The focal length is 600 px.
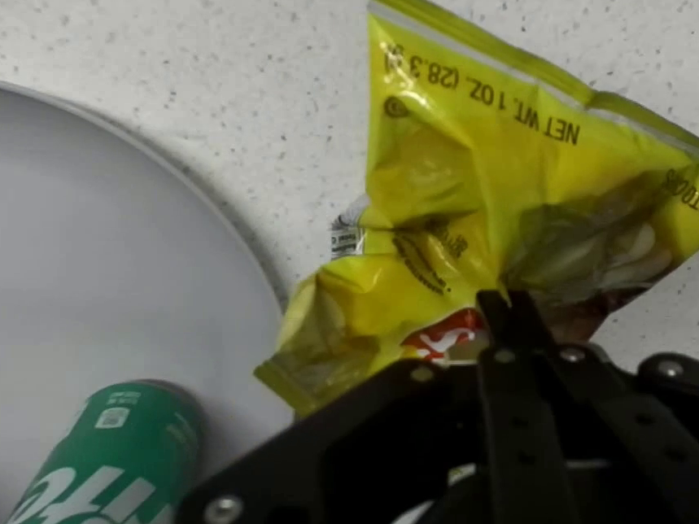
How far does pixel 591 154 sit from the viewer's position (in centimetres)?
13.9

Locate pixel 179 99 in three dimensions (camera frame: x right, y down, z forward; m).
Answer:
(-0.066, -0.064, 0.242)

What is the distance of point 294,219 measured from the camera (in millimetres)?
260

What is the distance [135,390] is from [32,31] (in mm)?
149

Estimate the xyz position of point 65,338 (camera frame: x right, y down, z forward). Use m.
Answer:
(-0.126, 0.034, 0.276)

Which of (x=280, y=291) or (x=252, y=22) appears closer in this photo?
(x=252, y=22)

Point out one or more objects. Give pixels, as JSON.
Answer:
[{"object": "bag", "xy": [432, 168]}]

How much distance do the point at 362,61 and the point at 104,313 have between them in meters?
0.156

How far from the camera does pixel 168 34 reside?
0.766 ft

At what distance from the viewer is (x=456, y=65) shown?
0.141 metres

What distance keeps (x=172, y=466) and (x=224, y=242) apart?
94 millimetres

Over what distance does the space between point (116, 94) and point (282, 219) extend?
7.9 centimetres

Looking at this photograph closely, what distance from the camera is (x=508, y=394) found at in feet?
0.351

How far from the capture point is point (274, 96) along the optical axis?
24.2 cm

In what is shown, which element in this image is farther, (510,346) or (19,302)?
(19,302)

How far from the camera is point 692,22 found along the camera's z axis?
23.2 centimetres

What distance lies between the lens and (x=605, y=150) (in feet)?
0.453

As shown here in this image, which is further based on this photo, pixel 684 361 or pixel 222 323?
pixel 222 323
